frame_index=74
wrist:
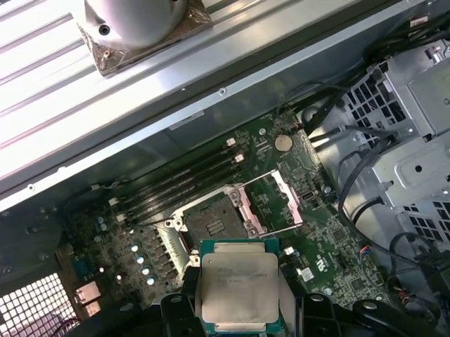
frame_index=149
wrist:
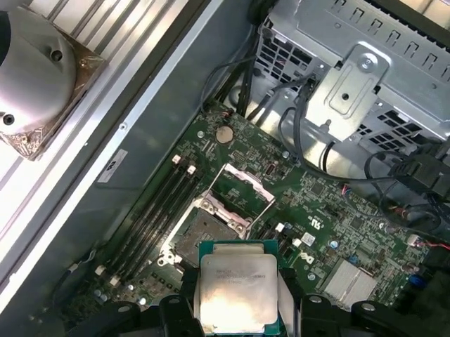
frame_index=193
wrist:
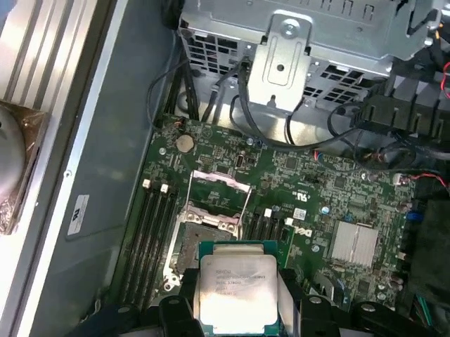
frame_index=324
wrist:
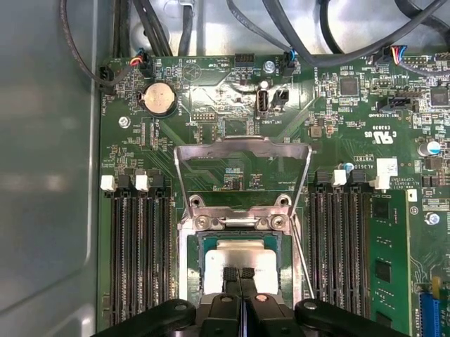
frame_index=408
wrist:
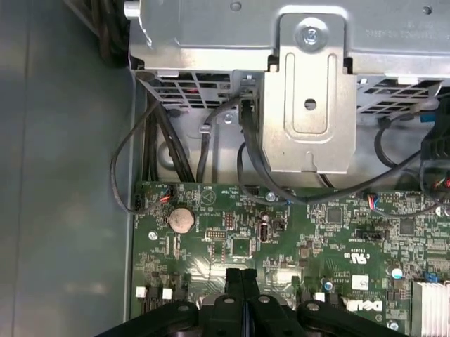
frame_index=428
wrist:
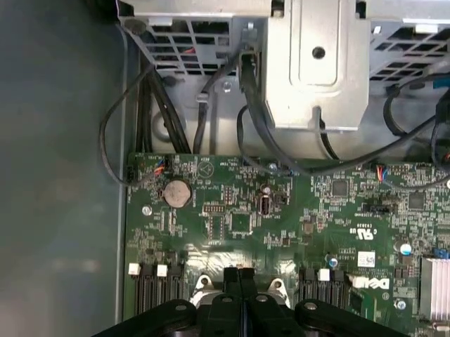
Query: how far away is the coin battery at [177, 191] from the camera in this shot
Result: 20.7 cm
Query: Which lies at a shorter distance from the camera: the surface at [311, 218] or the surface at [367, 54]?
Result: The surface at [367, 54]
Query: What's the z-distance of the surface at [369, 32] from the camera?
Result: 12.9 cm
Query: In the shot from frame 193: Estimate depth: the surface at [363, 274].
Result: 30.6 cm
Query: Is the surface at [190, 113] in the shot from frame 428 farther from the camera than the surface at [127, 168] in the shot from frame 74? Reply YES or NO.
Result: NO
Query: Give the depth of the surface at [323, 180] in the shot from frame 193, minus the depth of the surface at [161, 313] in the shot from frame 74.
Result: 20.9 cm
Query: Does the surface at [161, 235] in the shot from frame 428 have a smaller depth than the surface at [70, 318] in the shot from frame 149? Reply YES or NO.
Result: YES
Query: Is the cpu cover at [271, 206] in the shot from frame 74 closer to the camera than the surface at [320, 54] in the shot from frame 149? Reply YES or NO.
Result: NO
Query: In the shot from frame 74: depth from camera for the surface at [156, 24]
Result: 32.5 cm
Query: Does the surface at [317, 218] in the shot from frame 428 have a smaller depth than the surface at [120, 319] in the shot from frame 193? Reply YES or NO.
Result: NO
